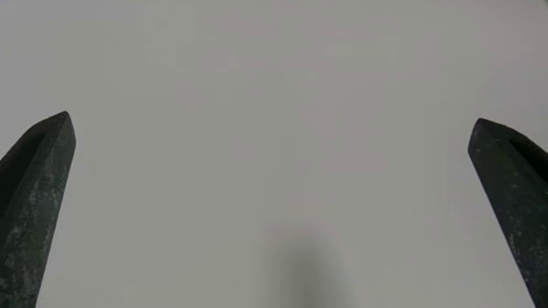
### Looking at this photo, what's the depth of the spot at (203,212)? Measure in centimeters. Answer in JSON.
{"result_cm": 20.2}

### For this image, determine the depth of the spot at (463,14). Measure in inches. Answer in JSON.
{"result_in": 11.1}

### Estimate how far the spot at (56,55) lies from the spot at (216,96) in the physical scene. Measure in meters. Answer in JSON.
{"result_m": 0.091}

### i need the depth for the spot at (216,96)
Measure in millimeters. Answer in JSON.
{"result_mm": 244}

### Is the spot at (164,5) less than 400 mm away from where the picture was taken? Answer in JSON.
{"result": true}

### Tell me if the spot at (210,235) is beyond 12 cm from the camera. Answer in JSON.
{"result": true}

